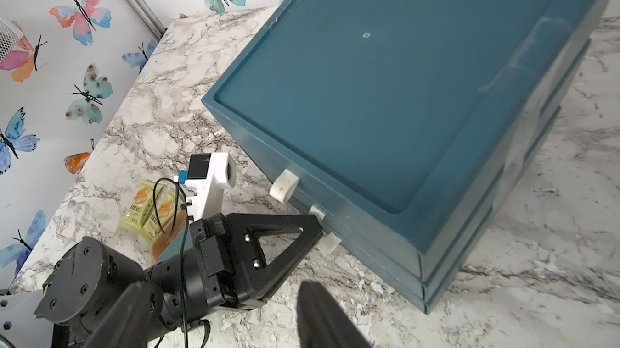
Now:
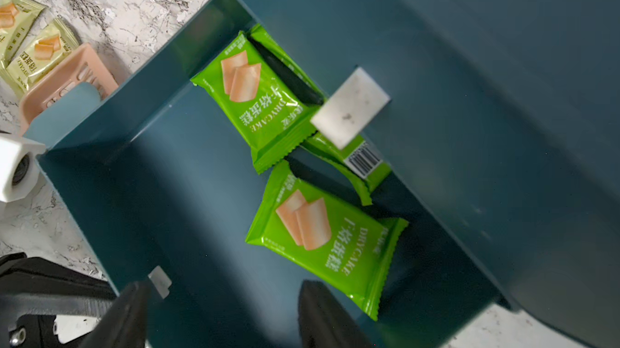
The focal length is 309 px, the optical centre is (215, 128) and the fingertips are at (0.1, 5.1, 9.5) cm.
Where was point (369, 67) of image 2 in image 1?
[288, 168]
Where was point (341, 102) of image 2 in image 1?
[278, 183]
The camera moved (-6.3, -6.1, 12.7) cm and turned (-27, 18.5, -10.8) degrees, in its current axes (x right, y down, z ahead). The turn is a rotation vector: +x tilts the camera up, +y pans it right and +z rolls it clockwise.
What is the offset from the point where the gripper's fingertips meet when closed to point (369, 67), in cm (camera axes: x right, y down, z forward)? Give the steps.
Same point in image 1: (288, 168)
Lens distortion: small
Corrected for the turn = (288, 168) rotated by (27, -18.5, 10.8) degrees = (192, 22)
Shift in x = 192 − 369 = -177 px
Pixels from centre = 192 − 215 = -23 px
Depth = (focal length × move right − pixels from centre × move ahead) ÷ shift = (309 × (-6.3) − (-23) × 12.7) ÷ (-177) = (-1946.7 − (-292.1)) ÷ (-177) = -1654.6 ÷ (-177) = 9.3 cm
Right of the camera ≈ 4.7 cm
Down from the camera ≈ -1.7 cm
Offset = (right, down, depth) − fingertips = (4.7, -1.7, 9.3) − (0.1, 5.1, 9.5) = (4.6, -6.8, -0.2) cm
Between the fingers? no
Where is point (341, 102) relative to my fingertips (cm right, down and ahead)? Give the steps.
Same point in image 1: (278, 183)
Lens distortion: small
Corrected for the turn = (278, 183) rotated by (27, -18.5, 10.8) degrees = (179, 35)
Shift in x = 179 − 341 = -162 px
Pixels from centre = 179 − 215 = -36 px
Depth = (focal length × move right − pixels from centre × move ahead) ÷ shift = (309 × (-6.3) − (-36) × 12.7) ÷ (-162) = (-1946.7 − (-457.2)) ÷ (-162) = -1489.5 ÷ (-162) = 9.2 cm
Right of the camera = (x − centre x) × depth ÷ focal length = (341 − 215) × 9.2 ÷ 309 = 3.8 cm
Down from the camera = (y − centre y) × depth ÷ focal length = (102 − 128) × 9.2 ÷ 309 = -0.8 cm
Offset = (right, down, depth) − fingertips = (3.8, -0.8, 9.2) − (0.1, 5.1, 9.5) = (3.7, -5.9, -0.3) cm
Between the fingers? no
